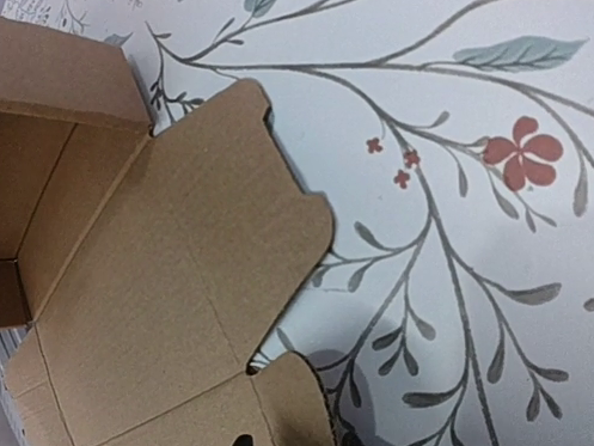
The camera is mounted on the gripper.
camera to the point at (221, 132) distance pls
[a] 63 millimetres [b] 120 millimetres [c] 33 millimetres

[b]

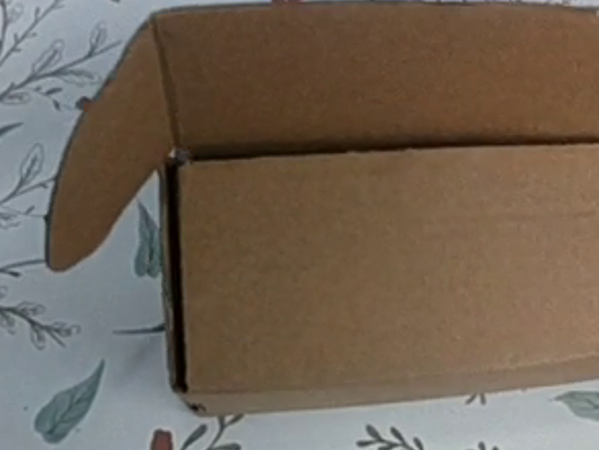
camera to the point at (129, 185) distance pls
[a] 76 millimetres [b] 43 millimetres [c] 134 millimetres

[c]

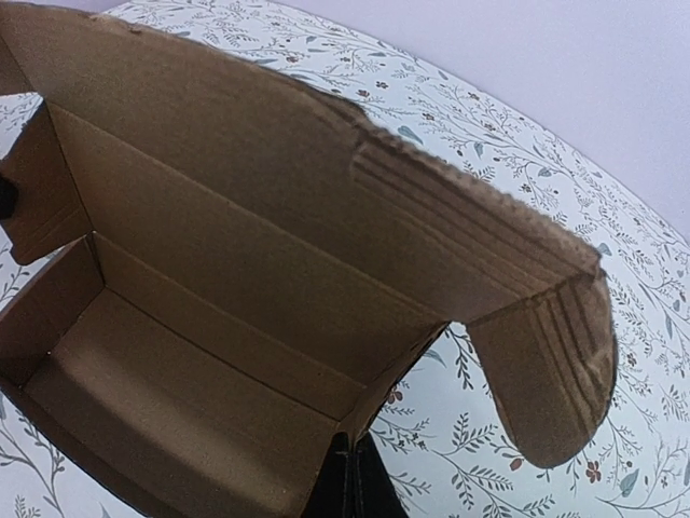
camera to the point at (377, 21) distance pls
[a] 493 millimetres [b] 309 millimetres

[a]

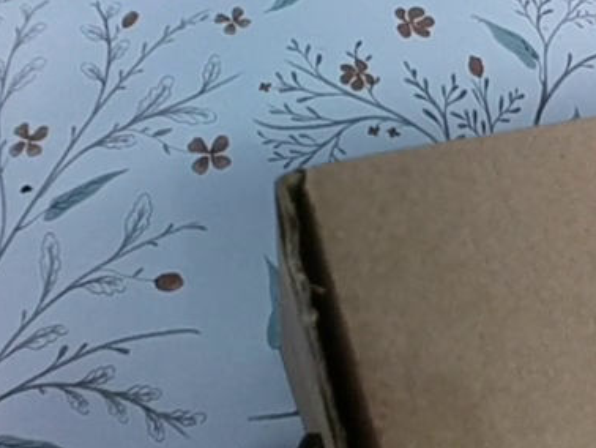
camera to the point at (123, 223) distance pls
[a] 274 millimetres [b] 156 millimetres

[b]

